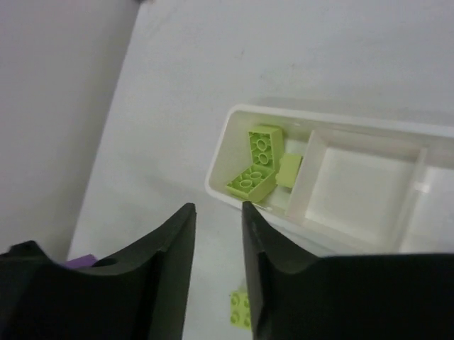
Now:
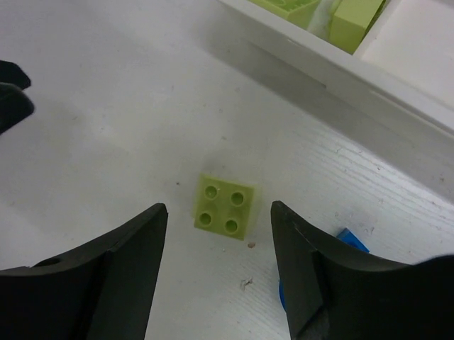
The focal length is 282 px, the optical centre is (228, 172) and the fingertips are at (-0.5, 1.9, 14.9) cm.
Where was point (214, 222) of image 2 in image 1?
[238, 321]
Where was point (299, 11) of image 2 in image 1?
[256, 189]
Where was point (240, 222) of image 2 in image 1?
[251, 319]
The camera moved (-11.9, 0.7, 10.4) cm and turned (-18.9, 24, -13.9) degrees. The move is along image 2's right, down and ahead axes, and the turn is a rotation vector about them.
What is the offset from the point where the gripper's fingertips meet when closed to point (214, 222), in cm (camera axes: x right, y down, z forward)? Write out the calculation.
Same point in image 1: (238, 321)
Lens distortion: small
Corrected for the turn = (238, 321) rotated by (18.9, -24, 13.9) degrees = (94, 208)
Disparity in x = 94 - 214 = -120 px
Pixels from centre = 94 - 228 = -134 px
Depth = (focal length * move right - pixels from centre * move ahead) / disparity = (282 * (-11.9) - (-134) * 10.4) / (-120) = (-3355.8 - (-1393.6)) / (-120) = -1962.2 / (-120) = 16.4 cm
Right of the camera = (x - centre x) * depth / focal length = (214 - 228) * 16.4 / 282 = -0.8 cm
Down from the camera = (y - centre y) * depth / focal length = (222 - 172) * 16.4 / 282 = 2.9 cm
From the fingertips = (right, down, depth) - fingertips = (-0.8, 2.9, 16.4) - (-0.5, 1.9, 14.9) = (-0.3, 1.0, 1.5) cm
Between the fingers? maybe
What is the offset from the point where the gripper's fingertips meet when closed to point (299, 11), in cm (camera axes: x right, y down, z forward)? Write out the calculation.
Same point in image 1: (256, 189)
Lens distortion: small
Corrected for the turn = (256, 189) rotated by (18.9, -24, 13.9) degrees = (140, 83)
Disparity in x = 140 - 299 = -159 px
Pixels from centre = 140 - 228 = -88 px
Depth = (focal length * move right - pixels from centre * move ahead) / disparity = (282 * (-11.9) - (-88) * 10.4) / (-159) = (-3355.8 - (-915.2)) / (-159) = -2440.6 / (-159) = 15.3 cm
Right of the camera = (x - centre x) * depth / focal length = (299 - 228) * 15.3 / 282 = 3.9 cm
Down from the camera = (y - centre y) * depth / focal length = (11 - 172) * 15.3 / 282 = -8.7 cm
From the fingertips = (right, down, depth) - fingertips = (3.9, -8.7, 15.3) - (-0.5, 1.9, 14.9) = (4.4, -10.6, 0.4) cm
Between the fingers? no
